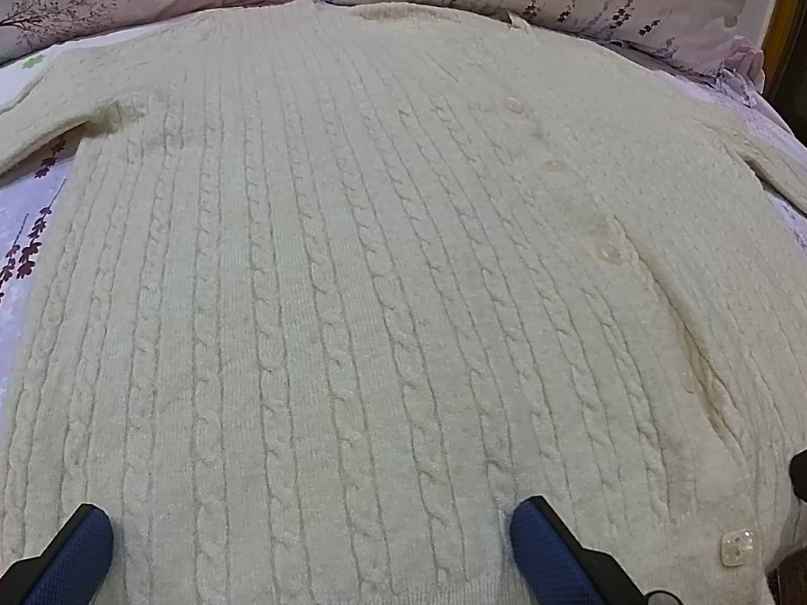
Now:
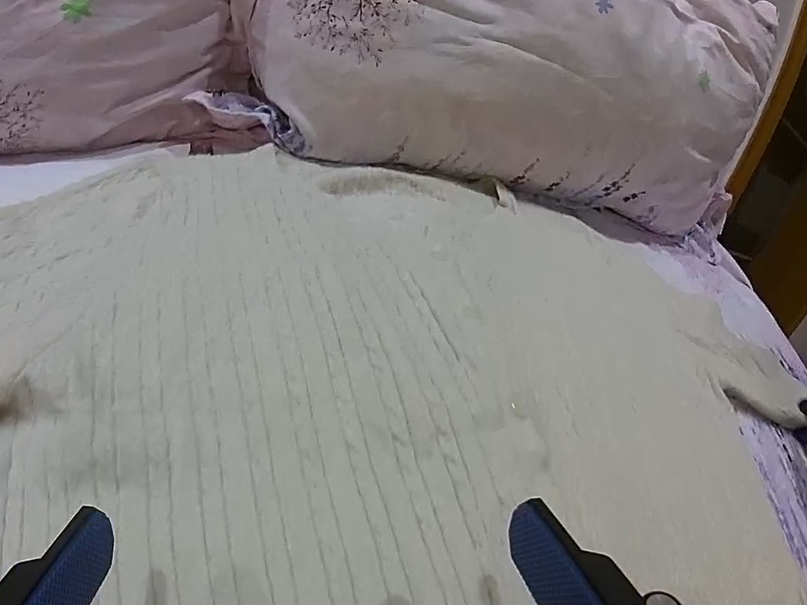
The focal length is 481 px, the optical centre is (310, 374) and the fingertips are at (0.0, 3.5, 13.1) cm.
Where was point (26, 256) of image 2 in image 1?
[113, 66]
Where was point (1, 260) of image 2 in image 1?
[94, 69]
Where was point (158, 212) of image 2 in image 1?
[218, 37]
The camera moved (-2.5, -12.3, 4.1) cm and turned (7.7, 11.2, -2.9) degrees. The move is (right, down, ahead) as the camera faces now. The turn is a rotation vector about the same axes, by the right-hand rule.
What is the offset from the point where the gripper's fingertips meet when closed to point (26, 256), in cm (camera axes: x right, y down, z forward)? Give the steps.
Match in image 1: (113, 66)
Lens distortion: too large to triangulate
Depth ≈ 21.8 cm
Right of the camera ≈ -15.2 cm
Down from the camera ≈ -6.3 cm
From the fingertips = (right, down, depth) − fingertips = (-15.2, -6.3, 21.8) − (0.0, 3.5, 13.1) = (-15.2, -9.8, 8.7) cm
Between the fingers? no
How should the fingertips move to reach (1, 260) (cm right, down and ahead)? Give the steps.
Match in image 1: (94, 69)
Lens distortion: too large to triangulate
Depth ≈ 21.1 cm
Right of the camera ≈ -16.4 cm
Down from the camera ≈ -6.0 cm
From the fingertips = (right, down, depth) − fingertips = (-16.4, -6.0, 21.1) − (0.0, 3.5, 13.1) = (-16.4, -9.5, 8.0) cm
Between the fingers? no
